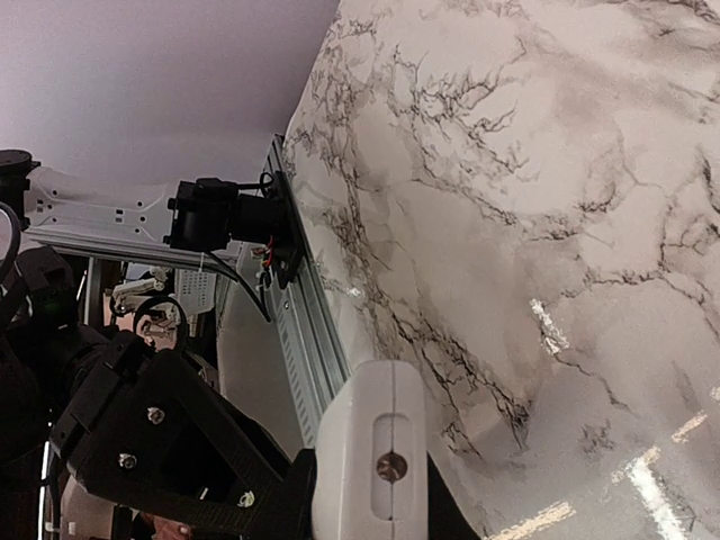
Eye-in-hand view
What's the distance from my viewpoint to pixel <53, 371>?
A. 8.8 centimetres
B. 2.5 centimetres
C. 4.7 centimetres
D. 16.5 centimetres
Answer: D.
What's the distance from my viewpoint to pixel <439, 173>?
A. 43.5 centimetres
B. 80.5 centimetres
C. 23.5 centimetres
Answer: C.
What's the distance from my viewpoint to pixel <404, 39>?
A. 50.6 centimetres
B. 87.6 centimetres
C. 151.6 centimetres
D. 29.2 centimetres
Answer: D.
